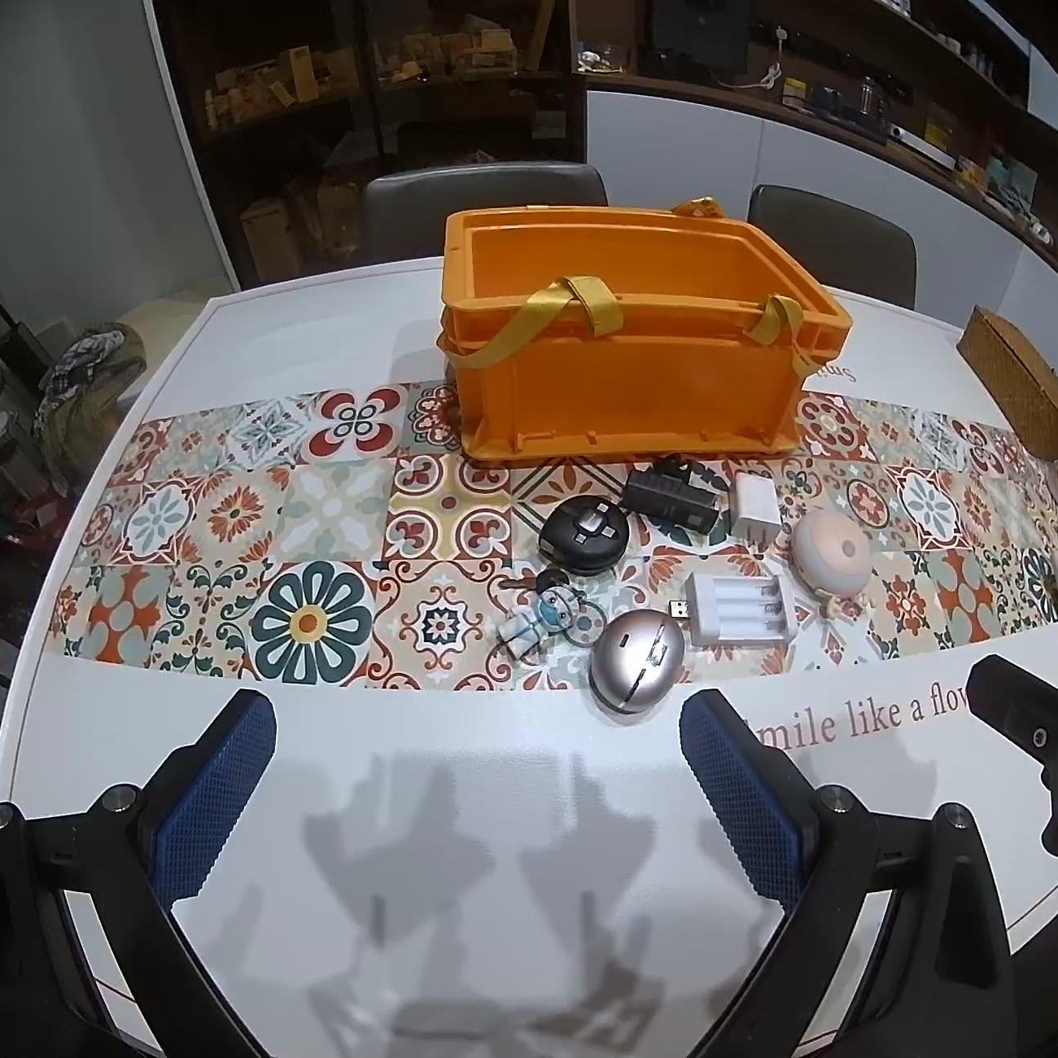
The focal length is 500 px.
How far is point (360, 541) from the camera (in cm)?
36.3
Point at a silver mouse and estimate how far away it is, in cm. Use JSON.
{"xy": [639, 652], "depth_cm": 27.0}
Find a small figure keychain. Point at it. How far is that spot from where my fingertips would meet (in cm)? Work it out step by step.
Where the fingertips would meet: pixel (476, 684), depth ~ 13.1 cm
Small figure keychain: pixel (553, 608), depth ~ 29.5 cm
Forward = object depth - fingertip depth = 29.5 - 13.1 = 16.4 cm
Right of the fingertips ~ 4.6 cm
Down from the fingertips ~ -0.2 cm
Total distance = sqrt(forward**2 + right**2 + down**2) = sqrt(16.4**2 + 4.6**2 + (-0.2)**2) = 17.0 cm
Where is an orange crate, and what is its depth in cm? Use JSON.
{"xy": [679, 380], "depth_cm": 32.3}
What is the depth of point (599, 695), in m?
0.288
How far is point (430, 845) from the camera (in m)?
0.249
